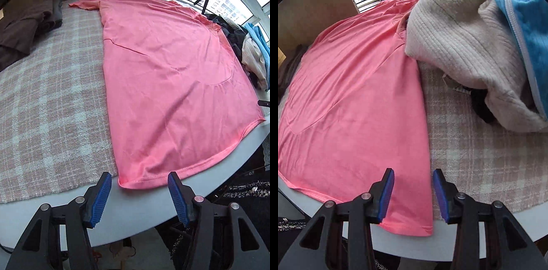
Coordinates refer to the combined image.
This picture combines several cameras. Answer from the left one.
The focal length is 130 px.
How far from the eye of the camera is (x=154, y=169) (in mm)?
148

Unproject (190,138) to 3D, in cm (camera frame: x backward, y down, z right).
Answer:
(-17.2, 0.5, 7.9)

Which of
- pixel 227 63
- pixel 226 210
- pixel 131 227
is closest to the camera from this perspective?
pixel 226 210

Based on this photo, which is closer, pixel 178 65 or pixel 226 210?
pixel 226 210

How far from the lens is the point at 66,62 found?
0.159 metres

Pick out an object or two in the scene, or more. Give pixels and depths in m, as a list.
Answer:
- checked blanket (45, 116): 0.137 m
- tabletop (142, 210): 0.141 m

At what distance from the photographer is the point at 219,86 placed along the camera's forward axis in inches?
8.68

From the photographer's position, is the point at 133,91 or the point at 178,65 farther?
the point at 178,65

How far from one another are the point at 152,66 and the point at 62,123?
159mm

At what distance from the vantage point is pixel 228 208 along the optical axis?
55 millimetres

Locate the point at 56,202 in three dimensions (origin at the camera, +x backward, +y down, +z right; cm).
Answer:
(-11.9, 8.1, -9.8)

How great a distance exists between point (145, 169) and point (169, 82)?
0.135 meters

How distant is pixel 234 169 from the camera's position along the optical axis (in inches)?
7.56

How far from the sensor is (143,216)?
0.140m

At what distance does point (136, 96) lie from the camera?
0.166 metres

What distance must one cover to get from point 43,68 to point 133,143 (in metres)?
0.192

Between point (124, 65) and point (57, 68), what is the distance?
0.108m

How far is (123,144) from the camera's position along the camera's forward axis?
0.485 ft
